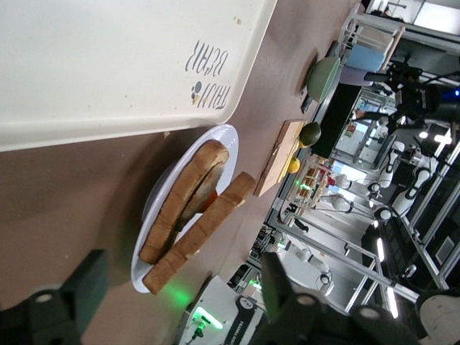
Prompt: How wide must the gripper open to fit around the slice at [240, 187], in cm?
Response: 1.7

Prompt: Which of these two is further from the camera: the tray at [73, 49], the slice at [240, 187]?
Response: slice

Prompt: Determine the length of the slice at [240, 187]. (Unit: cm)
Response: 13.8

